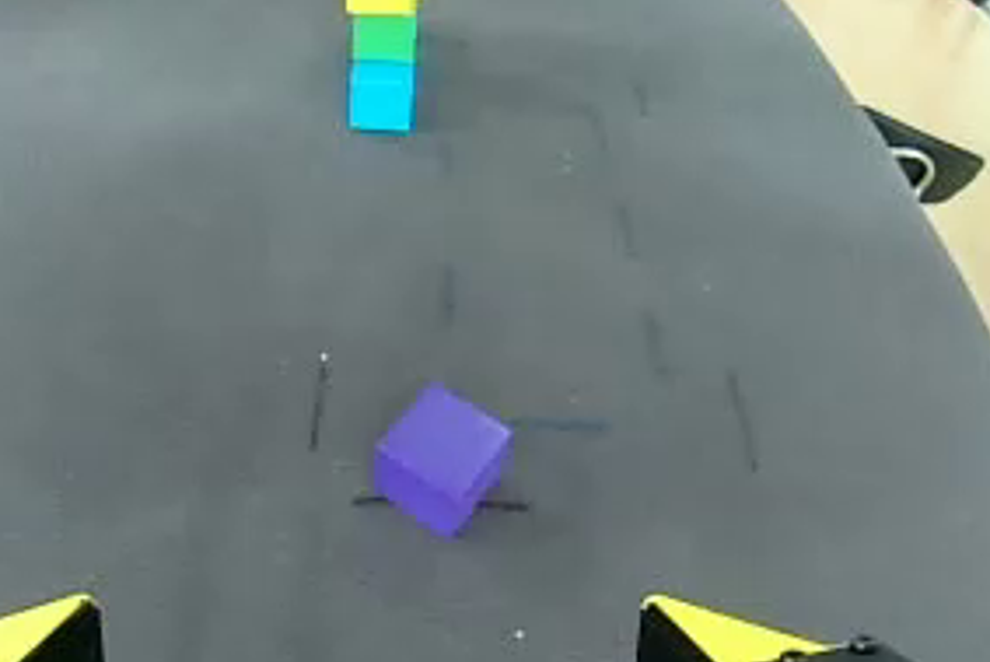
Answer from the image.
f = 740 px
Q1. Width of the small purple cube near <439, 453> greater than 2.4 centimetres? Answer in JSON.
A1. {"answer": true}

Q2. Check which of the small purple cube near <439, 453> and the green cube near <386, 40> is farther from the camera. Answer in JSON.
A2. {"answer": "green cube"}

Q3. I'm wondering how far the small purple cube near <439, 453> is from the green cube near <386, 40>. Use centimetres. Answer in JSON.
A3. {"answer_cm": 21.3}

